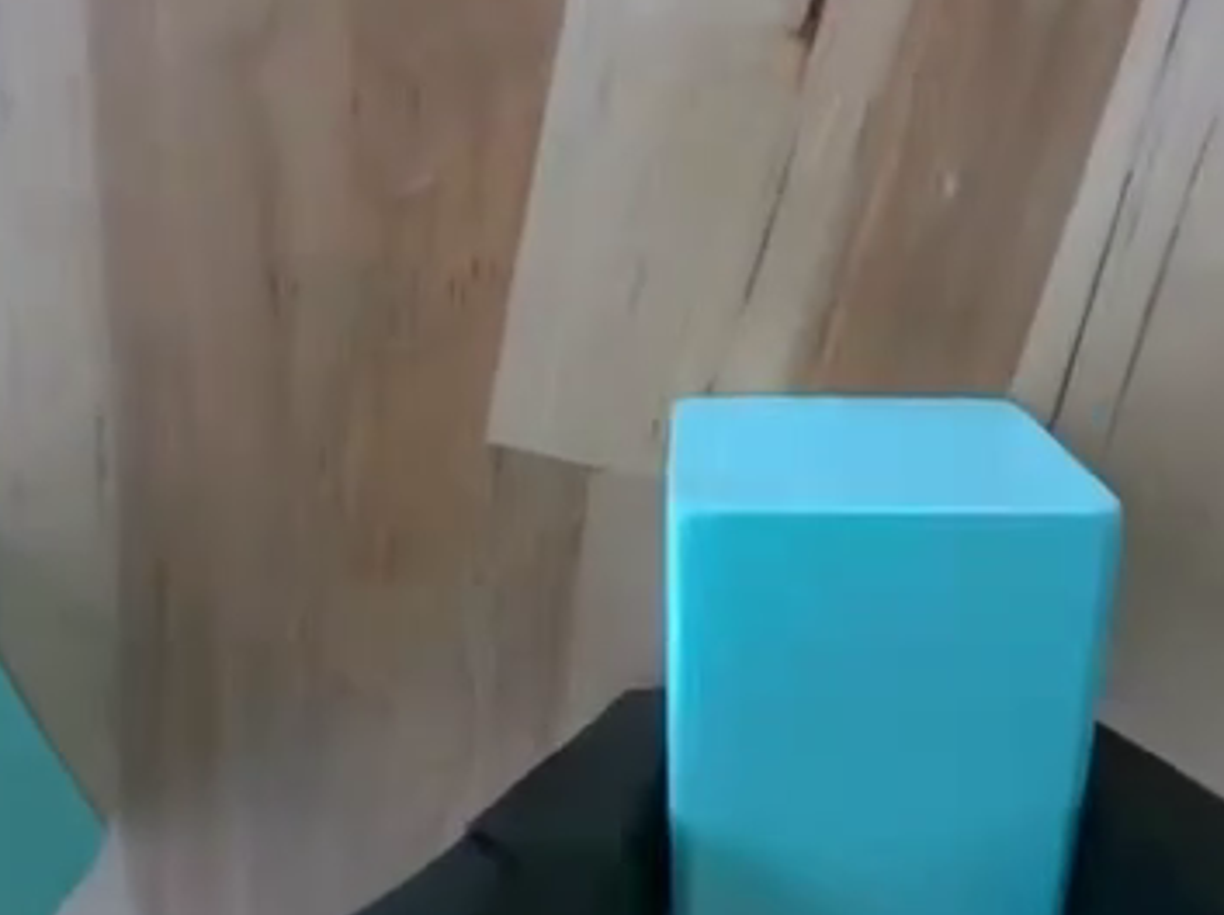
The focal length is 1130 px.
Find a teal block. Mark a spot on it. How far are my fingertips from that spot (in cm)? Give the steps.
Where the fingertips would meet: pixel (843, 751), depth ≈ 11.0 cm
Teal block: pixel (889, 525), depth ≈ 7.4 cm
Forward = object depth - fingertip depth = 7.4 - 11.0 = -3.6 cm
Right of the fingertips ≈ 0.0 cm
Down from the fingertips ≈ -2.1 cm
Total distance = √(forward² + right² + down²) = √((-3.6)² + 0.0² + (-2.1)²) = 4.2 cm
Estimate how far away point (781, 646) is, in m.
0.076
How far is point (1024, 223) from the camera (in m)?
0.095
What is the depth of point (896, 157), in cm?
9.2
